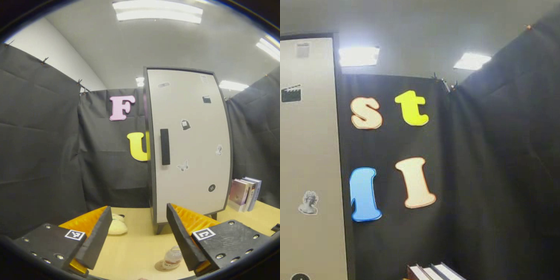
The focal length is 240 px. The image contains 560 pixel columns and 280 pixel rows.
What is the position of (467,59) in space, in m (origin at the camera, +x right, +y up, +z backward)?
(0.260, 0.445, -1.107)

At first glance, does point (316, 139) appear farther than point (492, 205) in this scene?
No

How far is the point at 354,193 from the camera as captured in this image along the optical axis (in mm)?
381

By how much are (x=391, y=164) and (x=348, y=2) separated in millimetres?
684

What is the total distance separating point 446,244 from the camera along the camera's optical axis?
0.39 metres

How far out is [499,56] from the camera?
1.187ft

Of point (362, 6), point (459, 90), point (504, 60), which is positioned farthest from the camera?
point (362, 6)

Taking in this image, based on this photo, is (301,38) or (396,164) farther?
(396,164)

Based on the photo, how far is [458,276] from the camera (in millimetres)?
173

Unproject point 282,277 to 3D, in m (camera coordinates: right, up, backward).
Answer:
(-0.087, -0.105, -0.115)

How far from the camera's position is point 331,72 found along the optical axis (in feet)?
0.53

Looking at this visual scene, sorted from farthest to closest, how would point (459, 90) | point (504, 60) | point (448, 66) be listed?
1. point (448, 66)
2. point (459, 90)
3. point (504, 60)

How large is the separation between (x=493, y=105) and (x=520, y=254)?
0.857 ft

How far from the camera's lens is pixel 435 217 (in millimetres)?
403

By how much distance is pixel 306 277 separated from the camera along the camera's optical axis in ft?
0.40

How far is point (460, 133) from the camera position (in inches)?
18.13

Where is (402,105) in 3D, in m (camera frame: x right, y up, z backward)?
(-0.032, 0.080, -0.490)

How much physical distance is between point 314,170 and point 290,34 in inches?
5.12

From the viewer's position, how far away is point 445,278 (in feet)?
0.57

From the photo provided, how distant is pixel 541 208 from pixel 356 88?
1.357 feet

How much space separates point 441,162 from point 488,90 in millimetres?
176

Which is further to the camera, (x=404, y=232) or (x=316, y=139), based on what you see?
(x=404, y=232)

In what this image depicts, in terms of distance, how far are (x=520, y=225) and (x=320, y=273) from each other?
28.6 cm
